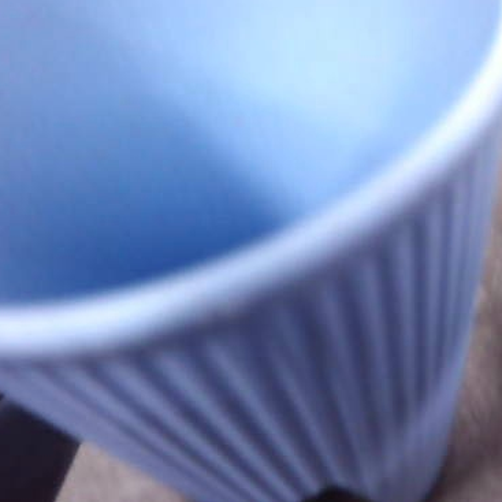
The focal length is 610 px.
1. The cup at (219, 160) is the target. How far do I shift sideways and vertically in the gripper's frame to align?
Left 23 mm and up 35 mm.
